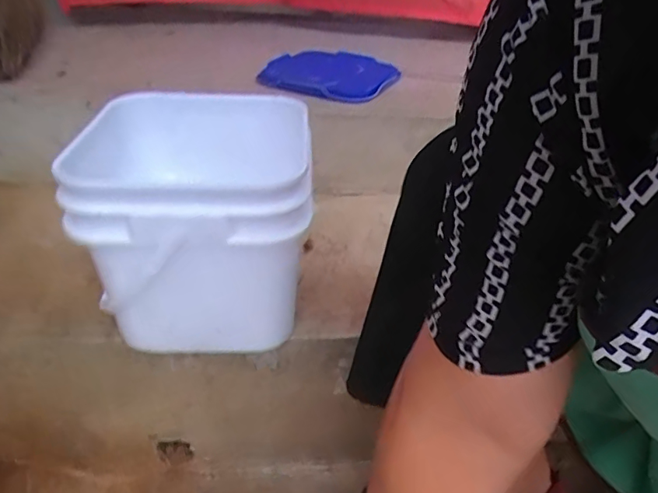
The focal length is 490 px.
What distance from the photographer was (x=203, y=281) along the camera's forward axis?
0.425m

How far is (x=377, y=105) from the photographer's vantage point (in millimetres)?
747

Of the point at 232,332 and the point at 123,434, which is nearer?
the point at 232,332

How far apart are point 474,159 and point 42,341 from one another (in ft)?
1.558

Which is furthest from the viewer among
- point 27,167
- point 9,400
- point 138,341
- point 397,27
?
point 397,27

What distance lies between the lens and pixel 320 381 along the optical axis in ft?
1.846

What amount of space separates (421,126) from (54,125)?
545mm

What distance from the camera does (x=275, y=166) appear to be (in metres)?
0.615

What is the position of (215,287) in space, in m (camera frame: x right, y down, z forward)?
(-0.101, 0.036, 0.435)

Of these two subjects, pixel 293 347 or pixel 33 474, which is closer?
pixel 293 347

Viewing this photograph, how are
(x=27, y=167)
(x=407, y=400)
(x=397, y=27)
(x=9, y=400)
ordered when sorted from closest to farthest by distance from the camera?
(x=407, y=400) → (x=9, y=400) → (x=27, y=167) → (x=397, y=27)

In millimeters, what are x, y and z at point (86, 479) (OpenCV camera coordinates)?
(-322, 310, 650)

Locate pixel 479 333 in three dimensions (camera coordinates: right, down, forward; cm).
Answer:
(7.6, 4.4, 24.7)

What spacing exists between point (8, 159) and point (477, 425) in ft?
2.692

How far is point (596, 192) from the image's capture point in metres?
0.191

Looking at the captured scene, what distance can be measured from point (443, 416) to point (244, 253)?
20.8 cm

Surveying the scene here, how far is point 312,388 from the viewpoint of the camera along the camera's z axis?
56.8 cm

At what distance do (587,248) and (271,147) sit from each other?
438 mm

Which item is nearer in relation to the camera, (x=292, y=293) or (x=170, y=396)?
(x=292, y=293)

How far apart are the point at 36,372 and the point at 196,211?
1.049ft

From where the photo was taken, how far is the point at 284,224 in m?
0.397

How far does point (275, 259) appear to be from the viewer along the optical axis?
1.426ft

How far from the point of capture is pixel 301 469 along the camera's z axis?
0.637 meters
